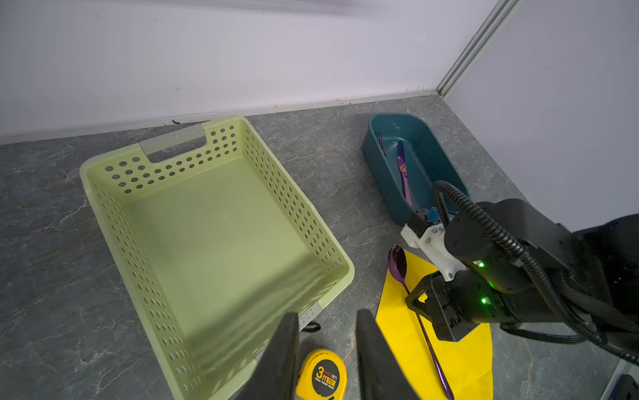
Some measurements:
The planar move that aligns the end effector with the yellow tape measure is 0.1 centimetres right and 21.7 centimetres down.
The scene depth at the green perforated basket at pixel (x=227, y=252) is 33.5 centimetres.
Along the gripper's pointing direction, the yellow tape measure lies ahead of the fingertips by 9.4 centimetres.
For the fingers to line up with the green perforated basket, the hand should shift 14.0 centimetres left.
